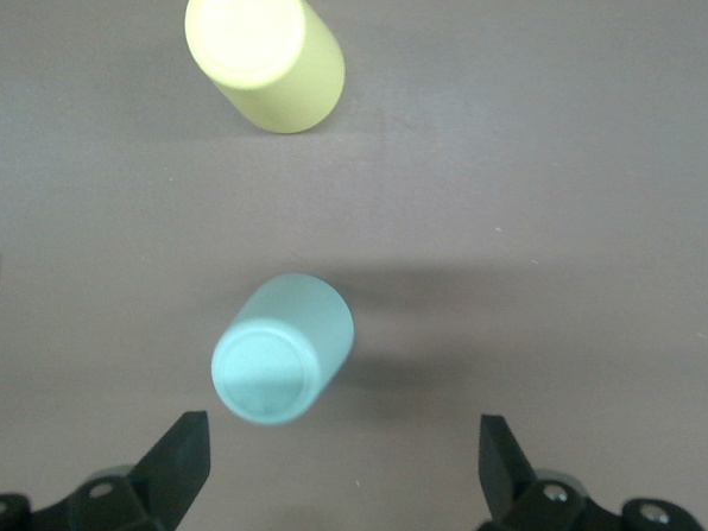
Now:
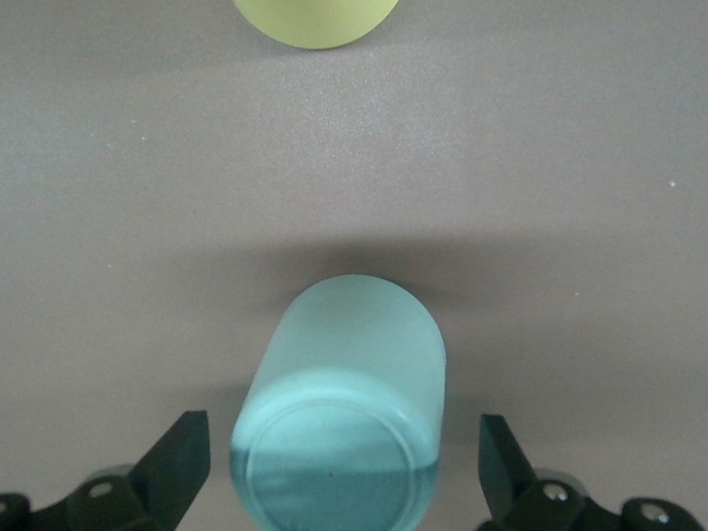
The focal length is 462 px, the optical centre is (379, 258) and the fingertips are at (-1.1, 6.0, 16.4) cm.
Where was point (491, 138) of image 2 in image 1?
[386, 194]
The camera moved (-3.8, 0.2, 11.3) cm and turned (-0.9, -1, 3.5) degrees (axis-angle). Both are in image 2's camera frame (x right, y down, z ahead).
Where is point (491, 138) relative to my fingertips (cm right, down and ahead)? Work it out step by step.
Same point in image 1: (386, 194)
Lens distortion: small
Corrected for the turn = (386, 194) rotated by (0.9, 1, -3.5) degrees = (390, 186)
Disparity in x = 390 - 491 = -101 px
Pixels from centre = 390 - 379 = 11 px
Depth = (focal length * move right - pixels from centre * move ahead) / disparity = (462 * (-3.8) - 11 * 11.3) / (-101) = (-1755.6 - 124.3) / (-101) = -1879.9 / (-101) = 18.6 cm
Right of the camera = (x - centre x) * depth / focal length = (491 - 379) * 18.6 / 462 = 4.5 cm
Down from the camera = (y - centre y) * depth / focal length = (138 - 258) * 18.6 / 462 = -4.8 cm
From the fingertips = (right, down, depth) - fingertips = (4.5, -4.8, 18.6) - (-1.1, 6.0, 16.4) = (5.6, -10.8, 2.2) cm
Would closing now pinch that exact spot? no
